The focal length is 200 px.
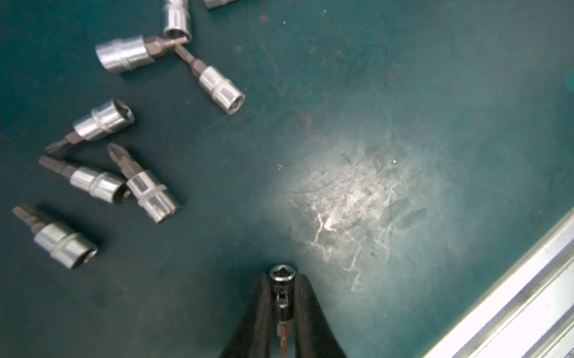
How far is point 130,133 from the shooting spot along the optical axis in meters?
0.086

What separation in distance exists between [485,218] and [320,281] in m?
0.091

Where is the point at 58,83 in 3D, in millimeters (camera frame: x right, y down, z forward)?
(-93, -36, 83)

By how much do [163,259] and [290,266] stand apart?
0.057 meters

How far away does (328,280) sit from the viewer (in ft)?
0.315

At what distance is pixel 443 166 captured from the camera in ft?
0.329

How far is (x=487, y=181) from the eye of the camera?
0.103m

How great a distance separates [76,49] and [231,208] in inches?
3.50

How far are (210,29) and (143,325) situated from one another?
126 millimetres

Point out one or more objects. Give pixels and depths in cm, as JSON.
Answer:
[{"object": "bench", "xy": [388, 92], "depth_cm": 9.6}]

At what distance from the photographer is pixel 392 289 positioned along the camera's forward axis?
9.9 cm

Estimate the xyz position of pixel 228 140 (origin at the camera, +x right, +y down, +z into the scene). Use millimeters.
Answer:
(-25, -14, 90)

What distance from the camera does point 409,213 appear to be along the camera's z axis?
9.9 cm

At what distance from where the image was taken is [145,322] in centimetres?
8.9

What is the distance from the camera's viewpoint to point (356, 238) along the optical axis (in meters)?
0.097
